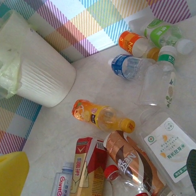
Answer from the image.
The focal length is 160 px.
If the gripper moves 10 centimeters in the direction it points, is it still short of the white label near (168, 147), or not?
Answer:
Yes
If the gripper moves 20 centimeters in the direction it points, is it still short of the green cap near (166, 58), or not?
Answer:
Yes
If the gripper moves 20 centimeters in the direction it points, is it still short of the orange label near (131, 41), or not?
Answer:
Yes
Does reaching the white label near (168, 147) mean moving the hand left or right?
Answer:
Right
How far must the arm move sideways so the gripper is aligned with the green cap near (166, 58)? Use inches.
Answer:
5.4 inches right
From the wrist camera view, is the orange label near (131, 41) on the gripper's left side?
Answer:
No
